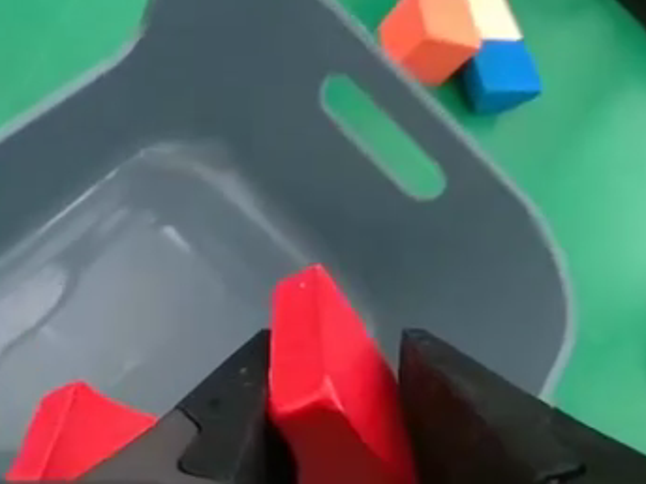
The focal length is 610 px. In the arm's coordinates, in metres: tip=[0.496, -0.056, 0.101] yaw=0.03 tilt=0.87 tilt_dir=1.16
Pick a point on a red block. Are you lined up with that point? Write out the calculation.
Red block: pixel (333, 385)
Where the gripper would land, going straight down: (336, 366)
Offset right in the image ≈ -0.015 m
Offset up in the image ≈ -0.010 m
Image right, in the arm's axes = (cos(yaw), sin(yaw)) = (cos(0.03), sin(0.03)) = (1.000, 0.030)
Image up, in the arm's axes = (-sin(yaw), cos(yaw)) = (-0.030, 1.000)
Move = offset right × image right + offset up × image up = -0.015 × (1.000, 0.030) + (-0.010) × (-0.030, 1.000) = (-0.015, -0.010) m
Target = tip + move = (0.496, -0.056) + (-0.015, -0.010) = (0.481, -0.066) m
Distance to move = √((-0.015)² + (-0.010)²) = 0.018 m
Lined up (within 0.02 m)? 0.018 < 0.02, so yes
